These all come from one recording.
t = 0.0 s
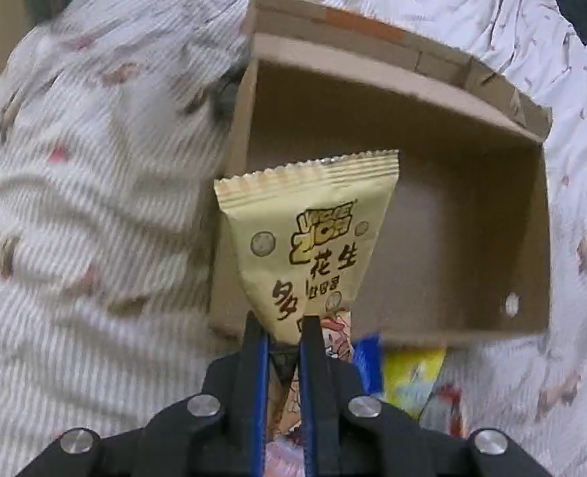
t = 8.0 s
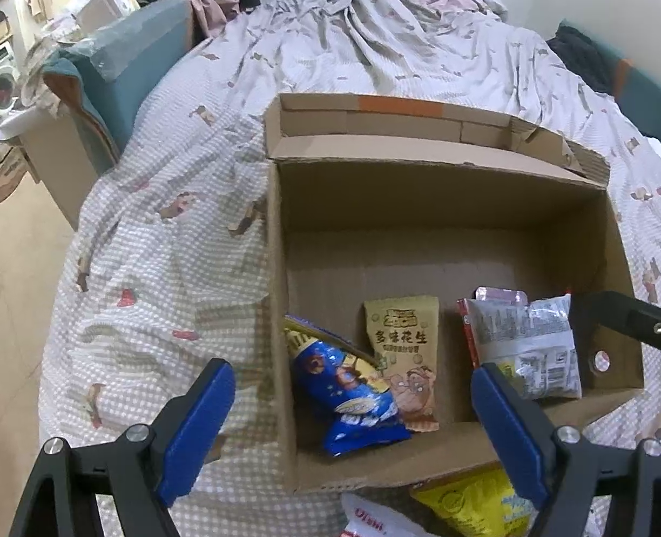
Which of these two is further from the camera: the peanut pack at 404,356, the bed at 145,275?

The bed

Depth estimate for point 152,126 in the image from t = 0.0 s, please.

38.0 cm

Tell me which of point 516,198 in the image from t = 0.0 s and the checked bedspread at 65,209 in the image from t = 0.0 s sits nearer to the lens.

The checked bedspread at 65,209 in the image from t = 0.0 s

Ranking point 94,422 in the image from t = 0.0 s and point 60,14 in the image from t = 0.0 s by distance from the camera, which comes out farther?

Point 60,14 in the image from t = 0.0 s

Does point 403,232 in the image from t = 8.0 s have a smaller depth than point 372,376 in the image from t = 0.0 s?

No

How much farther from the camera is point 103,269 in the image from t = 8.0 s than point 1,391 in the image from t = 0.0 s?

8.2 cm

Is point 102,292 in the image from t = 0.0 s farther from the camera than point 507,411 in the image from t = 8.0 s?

Yes

